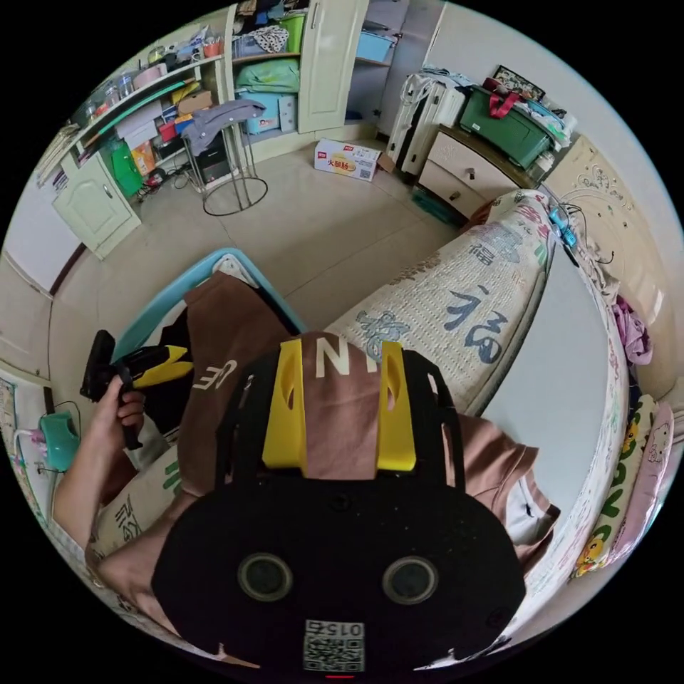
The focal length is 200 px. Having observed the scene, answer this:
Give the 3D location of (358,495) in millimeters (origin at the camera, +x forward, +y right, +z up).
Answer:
(46, 4, -40)

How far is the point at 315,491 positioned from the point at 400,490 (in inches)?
0.93

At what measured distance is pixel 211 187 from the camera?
0.984 m

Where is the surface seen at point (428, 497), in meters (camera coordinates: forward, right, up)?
(0.044, 0.024, -0.042)

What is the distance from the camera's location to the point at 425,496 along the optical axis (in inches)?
1.73

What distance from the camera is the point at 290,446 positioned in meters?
0.064

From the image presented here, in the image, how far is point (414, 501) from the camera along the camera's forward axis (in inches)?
1.71

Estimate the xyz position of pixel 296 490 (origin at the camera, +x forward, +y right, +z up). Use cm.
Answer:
(4.6, -1.3, -4.0)

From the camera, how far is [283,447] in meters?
0.064

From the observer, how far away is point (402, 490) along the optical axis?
46mm

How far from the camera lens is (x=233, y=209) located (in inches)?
37.47

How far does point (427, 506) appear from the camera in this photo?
0.042 meters

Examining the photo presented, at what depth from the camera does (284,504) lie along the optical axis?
0.141 feet
